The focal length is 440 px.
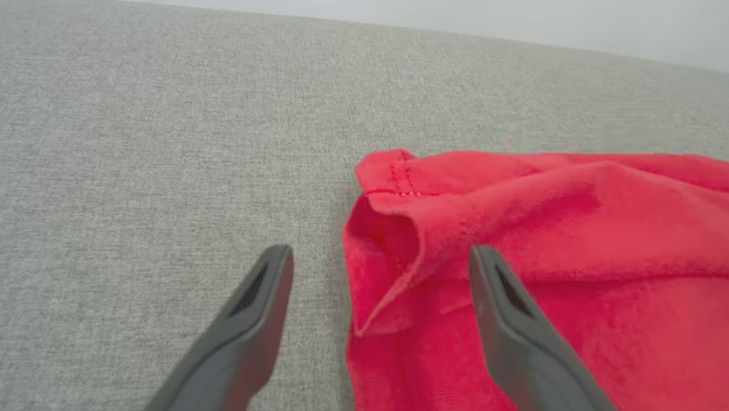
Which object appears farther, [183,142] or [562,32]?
[562,32]

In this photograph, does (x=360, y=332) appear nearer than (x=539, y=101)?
Yes

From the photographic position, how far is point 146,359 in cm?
12.1

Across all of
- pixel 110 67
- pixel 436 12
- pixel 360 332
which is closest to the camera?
pixel 360 332

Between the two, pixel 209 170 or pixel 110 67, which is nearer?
pixel 209 170

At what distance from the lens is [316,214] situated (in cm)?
16.9

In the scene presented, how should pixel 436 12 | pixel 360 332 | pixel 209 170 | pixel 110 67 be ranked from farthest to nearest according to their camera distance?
pixel 436 12 > pixel 110 67 > pixel 209 170 > pixel 360 332

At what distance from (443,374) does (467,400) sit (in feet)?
0.033

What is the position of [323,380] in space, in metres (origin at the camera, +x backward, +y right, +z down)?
(-0.126, -0.012, 0.051)

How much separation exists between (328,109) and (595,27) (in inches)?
16.85

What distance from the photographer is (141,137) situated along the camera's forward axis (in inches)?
7.19

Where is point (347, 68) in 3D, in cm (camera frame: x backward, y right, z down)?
(-25.7, -0.9, -7.8)

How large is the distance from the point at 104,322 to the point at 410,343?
3.61 inches

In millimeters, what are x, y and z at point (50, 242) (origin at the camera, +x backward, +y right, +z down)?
(-141, -102, 12)

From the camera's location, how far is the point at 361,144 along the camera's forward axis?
8.05 inches

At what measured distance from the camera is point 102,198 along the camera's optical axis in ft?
0.515

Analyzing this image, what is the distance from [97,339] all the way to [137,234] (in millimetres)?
39

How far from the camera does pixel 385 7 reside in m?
0.467

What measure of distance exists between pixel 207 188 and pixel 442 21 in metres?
0.398

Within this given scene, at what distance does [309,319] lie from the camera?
139 mm

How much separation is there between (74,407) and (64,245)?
55mm

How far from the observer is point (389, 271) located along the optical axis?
145 millimetres

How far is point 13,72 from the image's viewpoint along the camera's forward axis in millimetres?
203
